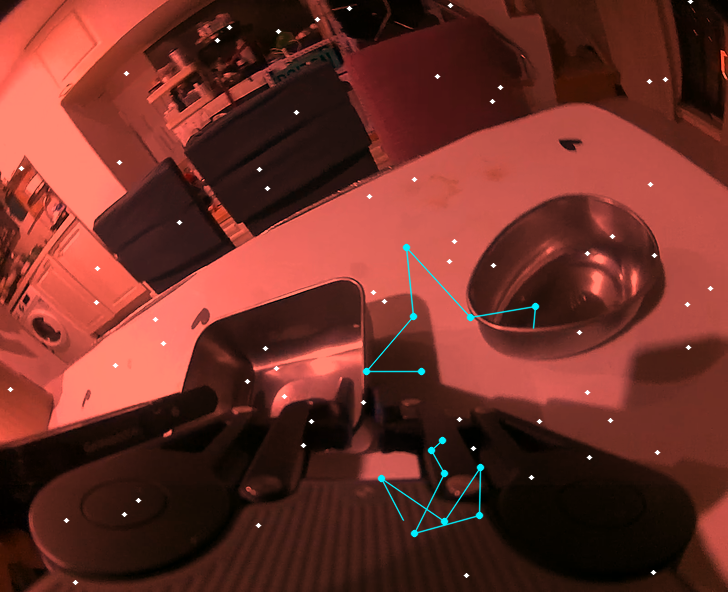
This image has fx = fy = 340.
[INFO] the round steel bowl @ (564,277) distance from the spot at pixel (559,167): 13.8 centimetres
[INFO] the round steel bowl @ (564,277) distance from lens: 17.9 centimetres
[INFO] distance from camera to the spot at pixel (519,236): 17.1 centimetres
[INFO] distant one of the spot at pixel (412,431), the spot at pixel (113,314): the spot at pixel (113,314)
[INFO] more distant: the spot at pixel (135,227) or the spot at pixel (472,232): the spot at pixel (135,227)
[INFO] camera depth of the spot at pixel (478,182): 27.5 centimetres
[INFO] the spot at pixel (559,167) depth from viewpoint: 24.7 centimetres
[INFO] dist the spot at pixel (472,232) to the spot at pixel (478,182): 6.7 centimetres
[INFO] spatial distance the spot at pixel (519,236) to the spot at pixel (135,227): 86.5 centimetres
